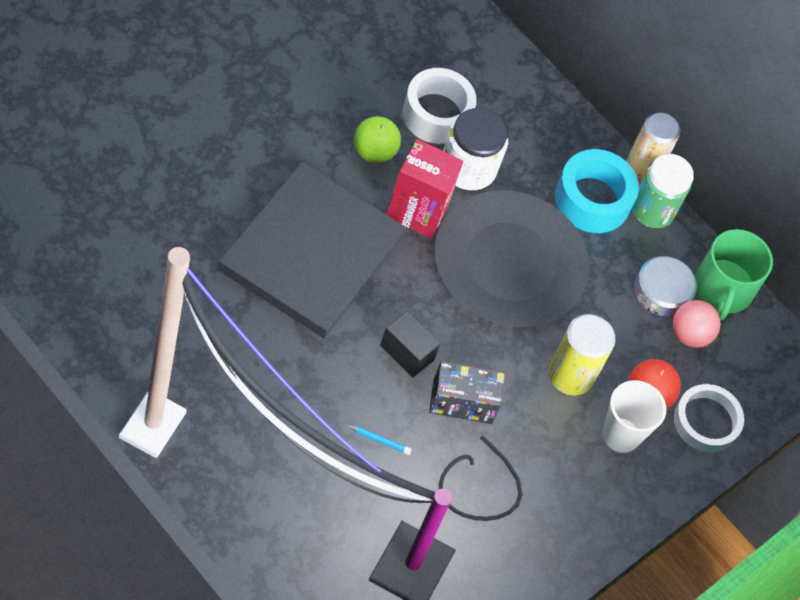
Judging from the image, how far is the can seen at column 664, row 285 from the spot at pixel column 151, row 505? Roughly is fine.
96 cm.
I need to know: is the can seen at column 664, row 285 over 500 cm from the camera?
No.
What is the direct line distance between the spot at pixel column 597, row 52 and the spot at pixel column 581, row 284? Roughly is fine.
60 cm.
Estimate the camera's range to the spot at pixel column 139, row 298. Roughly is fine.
294 cm.
